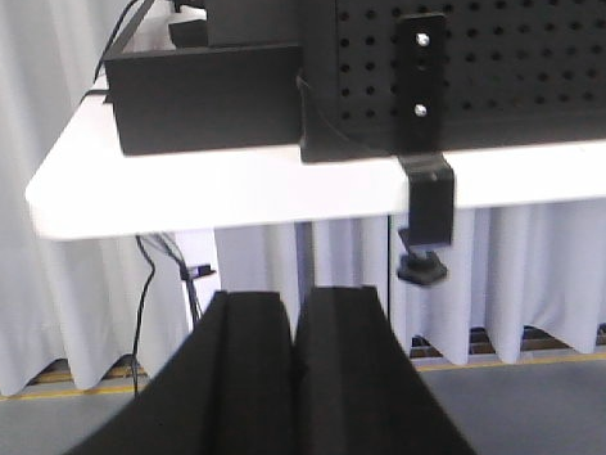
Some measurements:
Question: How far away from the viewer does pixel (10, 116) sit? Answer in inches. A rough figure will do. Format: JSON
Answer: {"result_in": 44}

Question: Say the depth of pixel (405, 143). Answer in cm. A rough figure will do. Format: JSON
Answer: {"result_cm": 41}

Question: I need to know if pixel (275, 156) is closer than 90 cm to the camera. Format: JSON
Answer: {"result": true}

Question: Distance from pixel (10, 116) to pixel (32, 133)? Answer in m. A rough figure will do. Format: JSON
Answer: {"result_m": 0.05}

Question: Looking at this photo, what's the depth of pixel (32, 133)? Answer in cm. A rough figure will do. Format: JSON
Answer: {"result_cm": 114}

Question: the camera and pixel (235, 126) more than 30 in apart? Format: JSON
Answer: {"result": false}

